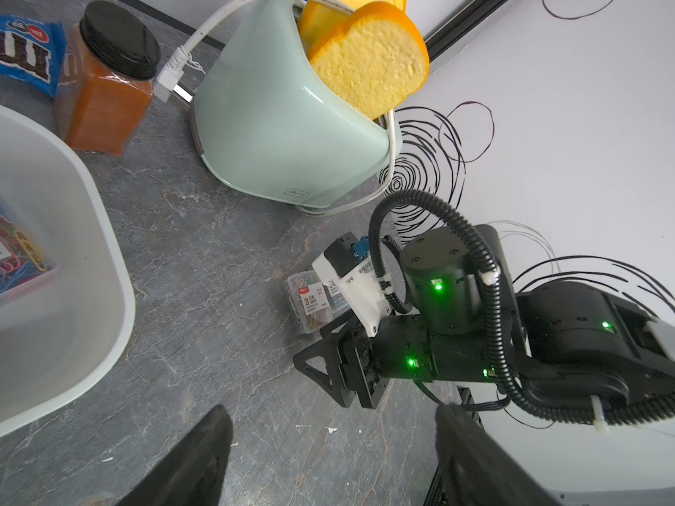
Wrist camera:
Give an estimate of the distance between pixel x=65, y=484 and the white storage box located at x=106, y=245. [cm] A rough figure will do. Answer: Best guess: 14 centimeters.
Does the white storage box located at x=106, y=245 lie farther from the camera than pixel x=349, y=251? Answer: nope
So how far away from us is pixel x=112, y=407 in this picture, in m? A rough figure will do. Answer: Roughly 0.20 meters from the viewpoint.
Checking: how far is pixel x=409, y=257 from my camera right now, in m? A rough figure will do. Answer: It's roughly 0.21 meters from the lens.
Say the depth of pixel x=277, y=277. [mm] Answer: Roughly 357 millimeters.
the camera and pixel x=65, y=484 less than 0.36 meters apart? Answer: yep
